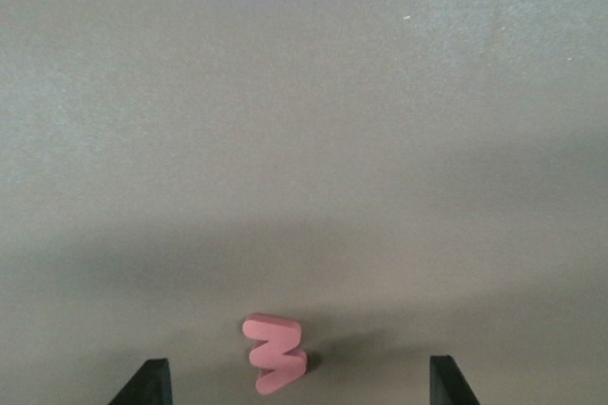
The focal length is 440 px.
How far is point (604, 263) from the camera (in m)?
0.191
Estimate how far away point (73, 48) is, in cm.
18.3
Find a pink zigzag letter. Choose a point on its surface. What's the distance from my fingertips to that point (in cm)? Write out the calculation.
Where the fingertips would meet: at (301, 363), depth ≈ 16.4 cm
Pink zigzag letter: at (276, 354), depth ≈ 19.3 cm
Ahead = object depth − fingertip depth = 19.3 − 16.4 = 2.9 cm
Right of the fingertips ≈ -1.3 cm
Down from the fingertips ≈ 0.7 cm
Straight-line distance = √(ahead² + right² + down²) = √(2.9² + (-1.3)² + 0.7²) = 3.3 cm
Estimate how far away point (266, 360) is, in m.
0.194
